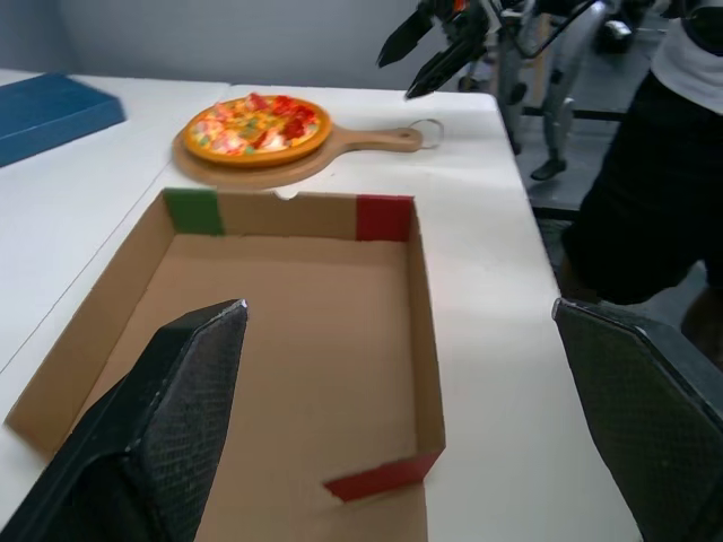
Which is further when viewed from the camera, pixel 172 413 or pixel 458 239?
pixel 458 239

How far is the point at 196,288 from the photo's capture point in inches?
13.47

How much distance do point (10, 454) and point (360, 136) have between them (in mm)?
417

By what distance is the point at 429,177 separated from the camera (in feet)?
1.548

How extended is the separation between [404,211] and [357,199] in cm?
4.1

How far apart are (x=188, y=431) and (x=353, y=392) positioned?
0.220 m

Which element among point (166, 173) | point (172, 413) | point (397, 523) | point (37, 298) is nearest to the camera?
point (172, 413)

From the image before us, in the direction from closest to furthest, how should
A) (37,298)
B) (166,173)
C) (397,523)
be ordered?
1. (397,523)
2. (37,298)
3. (166,173)

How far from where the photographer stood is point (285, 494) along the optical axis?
0.232 metres

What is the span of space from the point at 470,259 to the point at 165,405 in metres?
0.336

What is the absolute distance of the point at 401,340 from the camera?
12.25 inches

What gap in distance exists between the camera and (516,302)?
34.0 cm

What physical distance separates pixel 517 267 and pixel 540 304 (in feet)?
0.141

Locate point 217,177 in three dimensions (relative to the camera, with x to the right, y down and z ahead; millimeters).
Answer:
(-146, -94, 445)

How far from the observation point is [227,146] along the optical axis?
0.460m

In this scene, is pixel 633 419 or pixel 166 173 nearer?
pixel 633 419

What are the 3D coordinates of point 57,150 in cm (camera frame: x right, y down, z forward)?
(-35.2, -13.9, 50.5)

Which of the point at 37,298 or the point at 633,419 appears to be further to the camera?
the point at 37,298

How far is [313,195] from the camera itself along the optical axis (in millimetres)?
355

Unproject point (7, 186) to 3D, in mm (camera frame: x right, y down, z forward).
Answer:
(-363, -86, 448)

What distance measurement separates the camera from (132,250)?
326 mm

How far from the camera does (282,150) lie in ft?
1.485

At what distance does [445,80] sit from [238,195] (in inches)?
10.20
